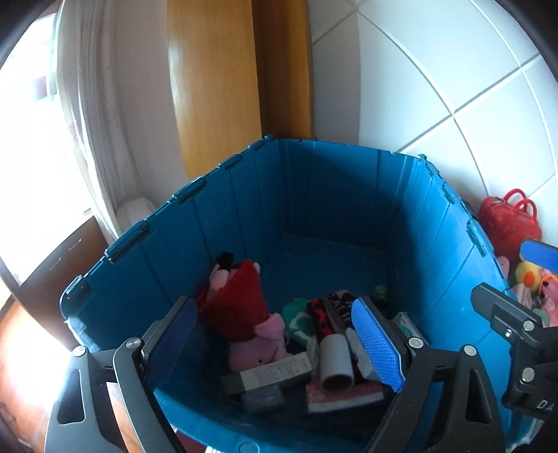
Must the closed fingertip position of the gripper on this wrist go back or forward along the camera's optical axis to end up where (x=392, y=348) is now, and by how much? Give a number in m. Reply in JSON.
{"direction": "back", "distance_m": 0.063}

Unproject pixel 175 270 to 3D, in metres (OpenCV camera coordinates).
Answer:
(-0.132, 0.043, 0.260)

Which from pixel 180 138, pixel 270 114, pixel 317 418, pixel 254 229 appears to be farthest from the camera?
pixel 180 138

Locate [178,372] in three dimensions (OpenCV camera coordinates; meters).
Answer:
(-0.147, 0.204, 0.255)

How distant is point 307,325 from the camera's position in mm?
385

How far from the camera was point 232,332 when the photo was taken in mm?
303

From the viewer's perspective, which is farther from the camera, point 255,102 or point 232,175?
point 255,102

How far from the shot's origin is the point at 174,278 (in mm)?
259

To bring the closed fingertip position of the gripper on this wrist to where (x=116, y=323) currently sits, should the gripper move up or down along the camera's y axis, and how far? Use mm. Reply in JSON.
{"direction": "down", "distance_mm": 57}

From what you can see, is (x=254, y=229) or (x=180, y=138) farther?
(x=180, y=138)

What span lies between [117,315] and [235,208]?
273 mm

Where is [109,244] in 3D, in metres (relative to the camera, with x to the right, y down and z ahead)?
(-0.945, 0.040, 0.964)

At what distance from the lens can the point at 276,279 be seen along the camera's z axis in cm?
54.1

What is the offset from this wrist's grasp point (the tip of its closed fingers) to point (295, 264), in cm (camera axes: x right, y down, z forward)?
(5.6, 3.8, 45.0)

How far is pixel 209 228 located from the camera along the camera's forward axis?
12.74 inches

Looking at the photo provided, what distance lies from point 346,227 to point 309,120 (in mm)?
317

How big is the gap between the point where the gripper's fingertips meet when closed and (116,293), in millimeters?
173

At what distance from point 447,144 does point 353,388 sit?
690 millimetres

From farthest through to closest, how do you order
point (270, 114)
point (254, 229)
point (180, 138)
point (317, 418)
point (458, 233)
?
point (180, 138)
point (270, 114)
point (254, 229)
point (317, 418)
point (458, 233)

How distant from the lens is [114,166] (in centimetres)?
89.1

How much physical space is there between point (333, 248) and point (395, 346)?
0.57m

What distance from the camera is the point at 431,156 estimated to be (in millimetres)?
502

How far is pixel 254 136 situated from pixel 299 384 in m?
0.58

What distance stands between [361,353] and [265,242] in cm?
34.6

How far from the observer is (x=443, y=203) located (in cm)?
26.7

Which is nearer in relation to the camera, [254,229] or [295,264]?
[254,229]

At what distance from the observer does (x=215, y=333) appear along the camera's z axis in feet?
1.15
